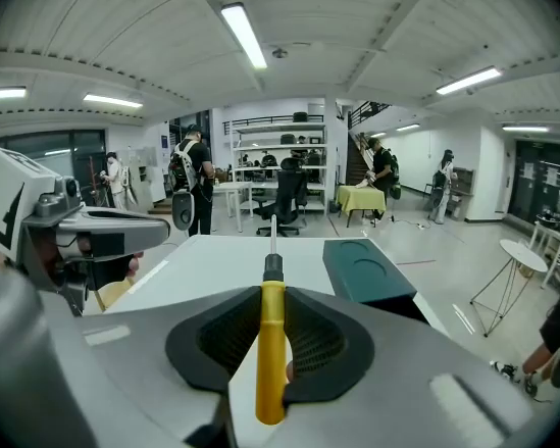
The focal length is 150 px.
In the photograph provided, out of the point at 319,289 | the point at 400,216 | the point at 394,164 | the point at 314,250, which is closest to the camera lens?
the point at 319,289

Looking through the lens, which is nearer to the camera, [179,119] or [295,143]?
[295,143]

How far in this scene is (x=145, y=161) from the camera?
11.078 feet

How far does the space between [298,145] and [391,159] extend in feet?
5.785

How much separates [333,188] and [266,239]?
304.1 cm

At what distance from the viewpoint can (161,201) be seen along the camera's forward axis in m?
4.147

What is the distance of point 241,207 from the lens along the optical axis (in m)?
3.412

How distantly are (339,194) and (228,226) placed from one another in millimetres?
2235

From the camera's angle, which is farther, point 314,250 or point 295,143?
point 295,143

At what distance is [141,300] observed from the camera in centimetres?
30.7

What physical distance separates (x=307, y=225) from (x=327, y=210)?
837 millimetres

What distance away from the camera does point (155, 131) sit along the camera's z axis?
3.586 meters

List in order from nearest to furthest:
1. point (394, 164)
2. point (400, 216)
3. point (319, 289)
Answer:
1. point (319, 289)
2. point (394, 164)
3. point (400, 216)

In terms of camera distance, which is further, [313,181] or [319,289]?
[313,181]

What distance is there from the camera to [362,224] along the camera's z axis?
2.728 meters

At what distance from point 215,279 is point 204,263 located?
0.094 meters

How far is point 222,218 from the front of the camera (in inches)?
123.70

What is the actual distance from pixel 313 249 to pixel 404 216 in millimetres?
3599

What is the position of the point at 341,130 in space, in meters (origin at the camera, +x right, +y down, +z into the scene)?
(2.095, -3.138, 4.490)

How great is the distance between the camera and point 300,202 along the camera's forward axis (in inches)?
96.18

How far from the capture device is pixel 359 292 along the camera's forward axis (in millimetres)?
272

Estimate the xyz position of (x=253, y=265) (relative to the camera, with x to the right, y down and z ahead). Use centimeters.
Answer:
(-8.4, 13.4, 47.9)

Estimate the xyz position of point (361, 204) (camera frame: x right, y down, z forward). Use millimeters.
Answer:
(1354, -309, 2378)
